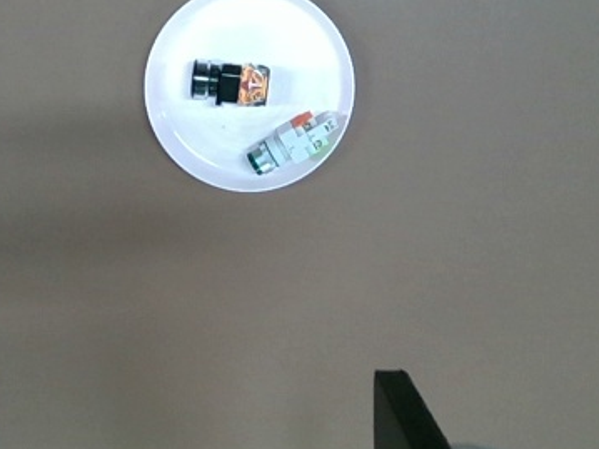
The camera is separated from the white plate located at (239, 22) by 56.7 cm.
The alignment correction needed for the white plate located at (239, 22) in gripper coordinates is 2.7 cm to the right and 12.3 cm up.
